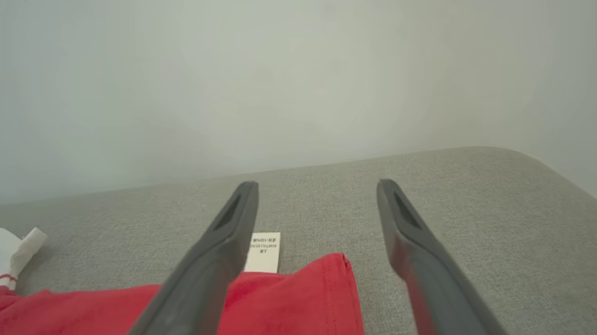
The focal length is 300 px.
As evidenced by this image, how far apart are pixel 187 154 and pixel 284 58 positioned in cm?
23.7

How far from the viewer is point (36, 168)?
1.802 ft

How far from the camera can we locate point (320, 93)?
0.488 meters

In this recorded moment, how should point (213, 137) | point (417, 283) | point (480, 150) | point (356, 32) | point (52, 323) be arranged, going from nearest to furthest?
point (417, 283) < point (52, 323) < point (480, 150) < point (356, 32) < point (213, 137)

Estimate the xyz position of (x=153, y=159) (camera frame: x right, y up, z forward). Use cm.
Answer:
(-25.0, 1.4, 54.2)

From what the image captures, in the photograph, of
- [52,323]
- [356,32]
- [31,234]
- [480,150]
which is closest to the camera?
[52,323]

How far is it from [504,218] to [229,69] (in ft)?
1.371

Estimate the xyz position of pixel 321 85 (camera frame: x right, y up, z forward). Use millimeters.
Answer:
(38, 133, 482)

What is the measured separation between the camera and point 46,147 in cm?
53.2

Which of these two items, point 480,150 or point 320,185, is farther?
point 480,150

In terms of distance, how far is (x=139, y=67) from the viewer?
473 mm

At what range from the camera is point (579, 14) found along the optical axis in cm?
41.7

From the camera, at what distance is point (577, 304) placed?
17.0 centimetres

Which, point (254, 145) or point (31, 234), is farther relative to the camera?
point (254, 145)

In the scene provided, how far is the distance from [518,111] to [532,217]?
0.335m

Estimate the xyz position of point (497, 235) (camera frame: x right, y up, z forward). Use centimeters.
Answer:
(16.9, -5.8, 23.2)

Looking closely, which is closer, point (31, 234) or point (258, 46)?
point (31, 234)

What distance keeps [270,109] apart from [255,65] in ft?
0.238

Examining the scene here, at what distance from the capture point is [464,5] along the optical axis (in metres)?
0.423

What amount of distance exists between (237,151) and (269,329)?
0.388m

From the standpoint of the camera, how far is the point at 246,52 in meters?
0.462

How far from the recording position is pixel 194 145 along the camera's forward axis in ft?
1.741

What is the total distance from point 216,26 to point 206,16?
19 millimetres
